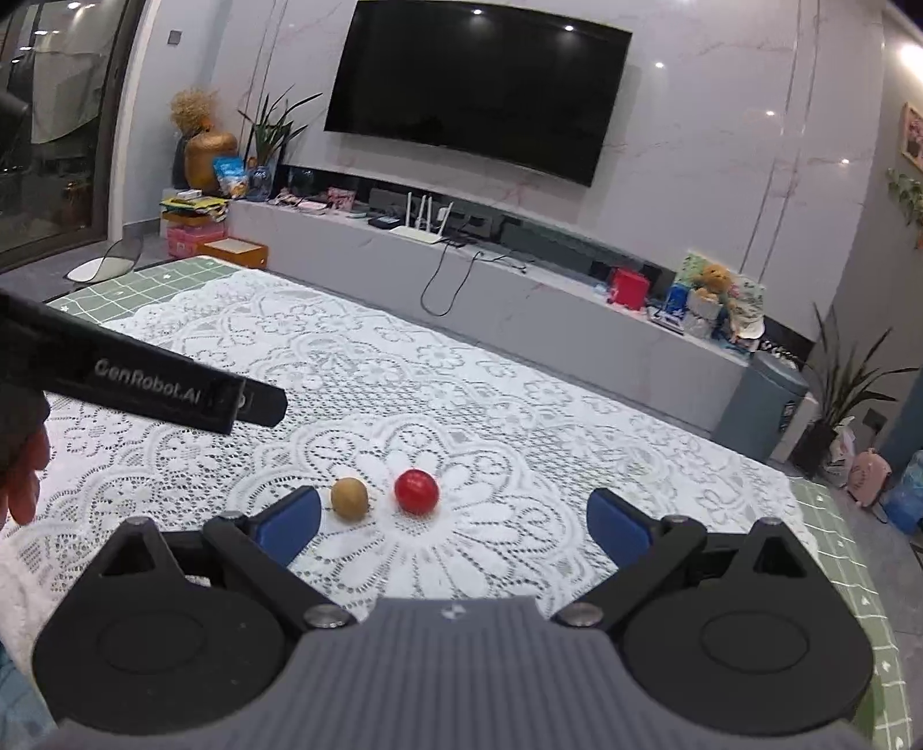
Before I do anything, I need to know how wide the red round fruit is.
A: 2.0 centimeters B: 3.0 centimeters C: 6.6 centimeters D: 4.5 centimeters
B: 3.0 centimeters
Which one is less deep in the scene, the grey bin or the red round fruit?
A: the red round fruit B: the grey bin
A: the red round fruit
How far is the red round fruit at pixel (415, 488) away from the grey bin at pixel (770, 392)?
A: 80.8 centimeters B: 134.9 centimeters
B: 134.9 centimeters
